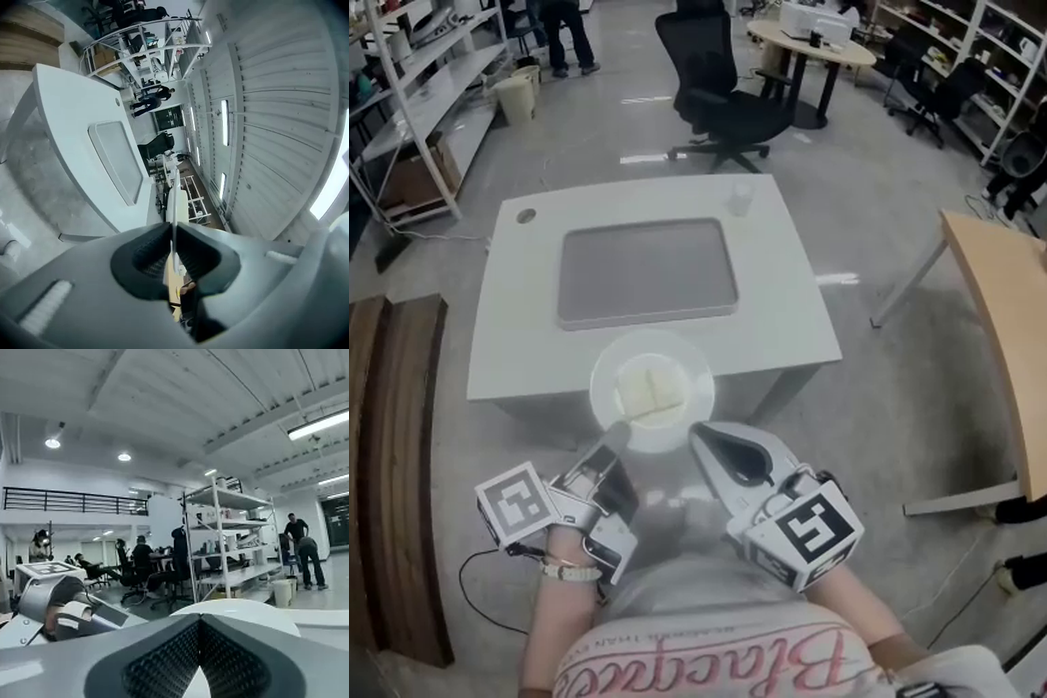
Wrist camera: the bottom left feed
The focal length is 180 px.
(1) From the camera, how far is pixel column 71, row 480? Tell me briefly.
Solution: Somewhere near 5.42 m.
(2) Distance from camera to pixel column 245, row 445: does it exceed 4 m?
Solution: no
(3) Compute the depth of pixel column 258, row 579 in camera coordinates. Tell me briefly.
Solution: 2.26 m or so.
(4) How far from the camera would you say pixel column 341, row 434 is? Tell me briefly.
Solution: Close to 1.86 m.
